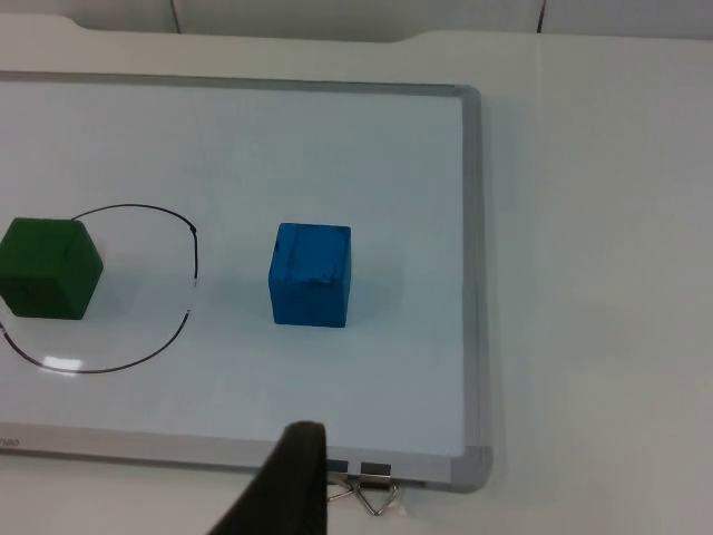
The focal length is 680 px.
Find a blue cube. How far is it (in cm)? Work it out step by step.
Position in the image: (310, 275)
Opposite edges: (307, 326), (312, 224)
Span in the image = √((312 − 307)² + (326 − 224)²) = 102 px
True span ≈ 6.8 cm
Distance from the camera = focal length × true span / span in the image = 680 × 6.8 / 102 = 45.3 cm
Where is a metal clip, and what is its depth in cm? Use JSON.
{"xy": [373, 495], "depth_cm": 38.7}
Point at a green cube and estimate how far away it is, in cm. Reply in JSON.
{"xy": [48, 269], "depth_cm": 43.5}
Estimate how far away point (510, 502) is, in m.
0.381
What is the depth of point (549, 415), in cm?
41.4
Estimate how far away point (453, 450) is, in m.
0.396
